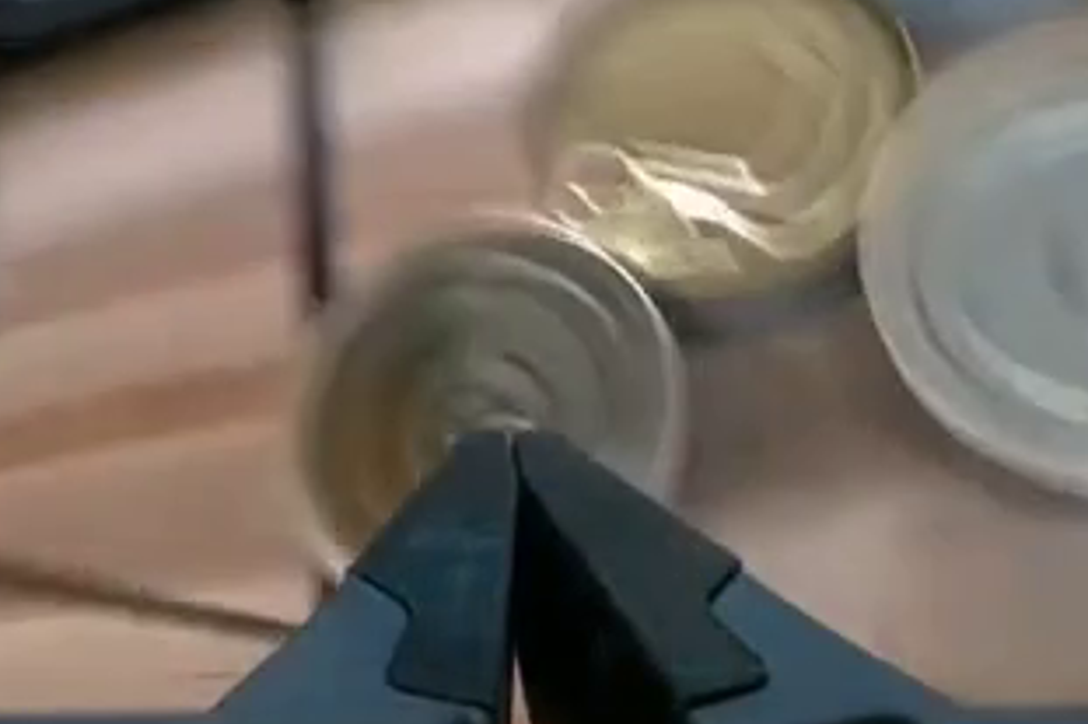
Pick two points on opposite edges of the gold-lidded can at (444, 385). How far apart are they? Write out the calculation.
Physical size ~ 8.1 cm
Endpoints: (303, 417), (671, 334)
Size in the image = sqrt((671 - 303)**2 + (417 - 334)**2) = 377 px
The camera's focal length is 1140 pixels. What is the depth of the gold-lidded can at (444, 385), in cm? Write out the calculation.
Distance from the camera = focal length * physical size / size in the image = 1140 * 8.1 / 377 = 24.5 cm
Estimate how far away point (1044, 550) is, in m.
0.222
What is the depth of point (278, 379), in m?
0.306
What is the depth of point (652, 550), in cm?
7.7
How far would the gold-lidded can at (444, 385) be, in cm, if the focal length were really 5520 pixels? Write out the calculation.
Distance from the camera = focal length * physical size / size in the image = 5520 * 8.1 / 377 = 118.6 cm
